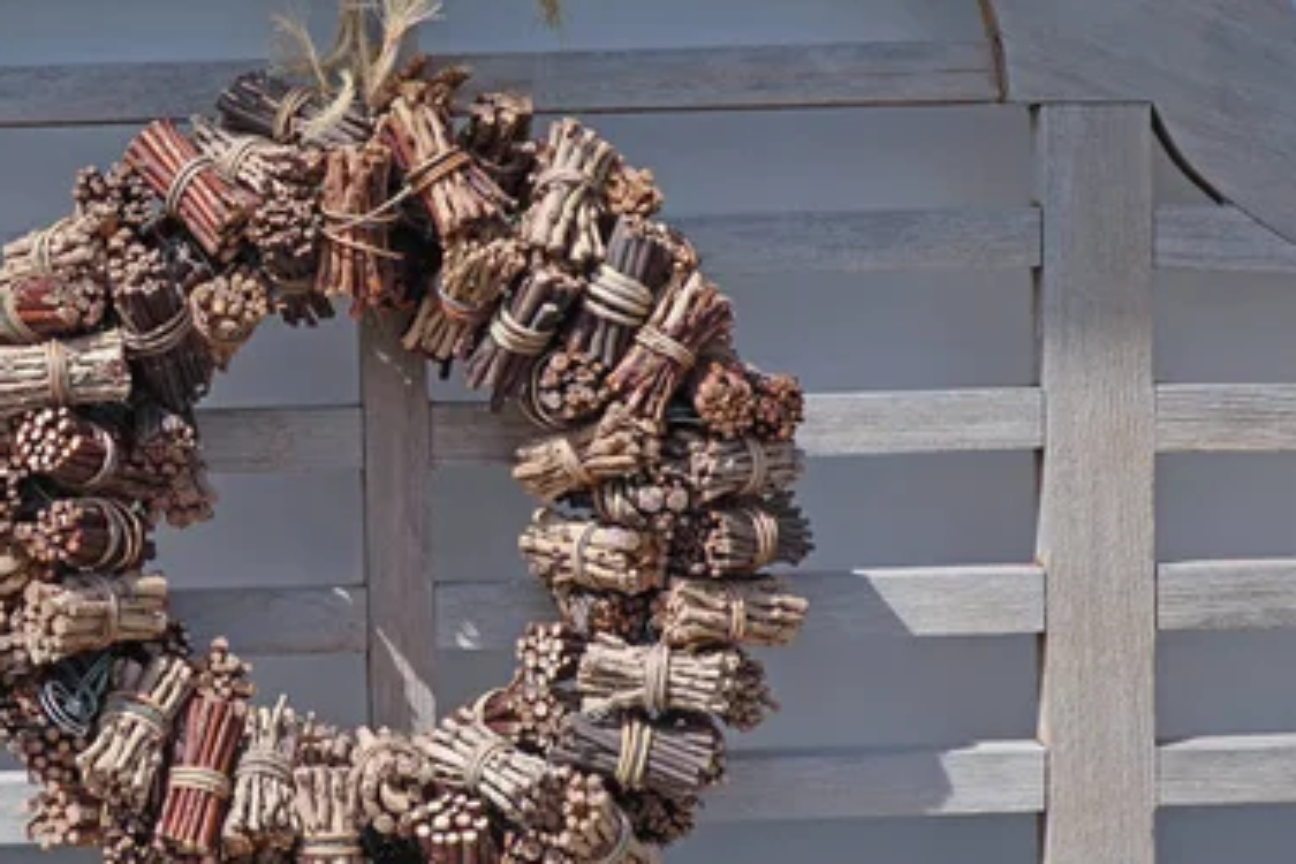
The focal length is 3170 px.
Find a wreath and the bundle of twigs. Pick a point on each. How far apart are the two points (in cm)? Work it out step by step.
Wreath: pixel (461, 298), depth ≈ 144.5 cm
Bundle of twigs: pixel (672, 682), depth ≈ 143.6 cm
Gap across the image ≈ 19.9 cm
Depth gap = 144.5 - 143.6 = 0.9 cm
Straight-line distance = √(gap across the image² + depth gap²) = √(19.9² + 0.9²) = 19.9 cm
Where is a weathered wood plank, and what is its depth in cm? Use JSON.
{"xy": [544, 77], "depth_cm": 149.3}
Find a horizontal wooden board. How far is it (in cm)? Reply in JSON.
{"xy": [730, 803], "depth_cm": 152.1}
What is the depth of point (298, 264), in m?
1.445
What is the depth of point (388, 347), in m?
1.497
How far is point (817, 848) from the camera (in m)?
1.635
